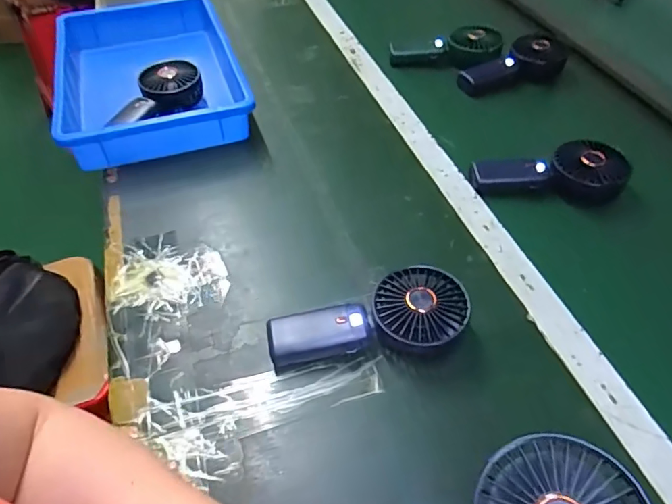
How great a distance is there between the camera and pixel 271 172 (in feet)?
2.084

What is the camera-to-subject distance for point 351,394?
1.397 ft

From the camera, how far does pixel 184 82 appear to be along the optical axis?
2.288 feet

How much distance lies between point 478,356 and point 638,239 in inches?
12.18

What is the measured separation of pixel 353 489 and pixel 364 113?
523 millimetres

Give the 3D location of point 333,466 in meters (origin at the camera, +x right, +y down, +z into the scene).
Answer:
(-0.002, 0.170, 0.383)

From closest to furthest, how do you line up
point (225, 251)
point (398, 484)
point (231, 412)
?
point (398, 484), point (231, 412), point (225, 251)

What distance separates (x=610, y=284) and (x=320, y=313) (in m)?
0.403

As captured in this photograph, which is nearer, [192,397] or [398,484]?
[398,484]

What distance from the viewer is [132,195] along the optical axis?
0.612 m

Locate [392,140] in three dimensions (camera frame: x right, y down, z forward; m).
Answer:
(0.077, -0.153, 0.669)

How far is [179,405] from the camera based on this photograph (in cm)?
41.5

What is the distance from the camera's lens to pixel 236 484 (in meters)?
0.375

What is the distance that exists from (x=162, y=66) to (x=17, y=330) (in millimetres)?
418

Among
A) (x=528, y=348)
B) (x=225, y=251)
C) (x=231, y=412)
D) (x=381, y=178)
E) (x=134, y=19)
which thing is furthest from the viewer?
(x=134, y=19)

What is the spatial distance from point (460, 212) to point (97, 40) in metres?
0.707

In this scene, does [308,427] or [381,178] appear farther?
[381,178]

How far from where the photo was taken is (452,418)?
40.9 cm

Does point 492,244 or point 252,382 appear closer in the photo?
point 252,382

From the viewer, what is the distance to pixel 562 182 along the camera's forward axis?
1.989 ft

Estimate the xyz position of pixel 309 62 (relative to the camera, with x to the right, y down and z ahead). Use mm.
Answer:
(-46, -328, 836)

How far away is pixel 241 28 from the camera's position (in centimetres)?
94.4

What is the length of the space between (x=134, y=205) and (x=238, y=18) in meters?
0.543
